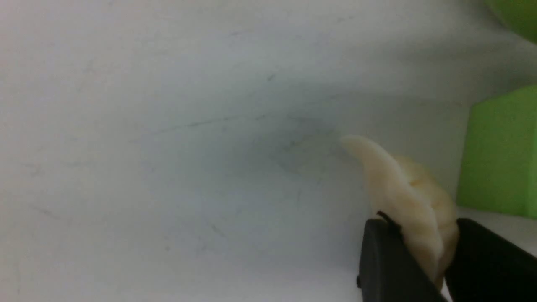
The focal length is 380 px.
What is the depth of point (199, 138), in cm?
13.2
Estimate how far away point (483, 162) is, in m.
0.119
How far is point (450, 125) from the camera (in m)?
0.135
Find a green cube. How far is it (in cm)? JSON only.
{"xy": [498, 168], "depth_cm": 11.1}
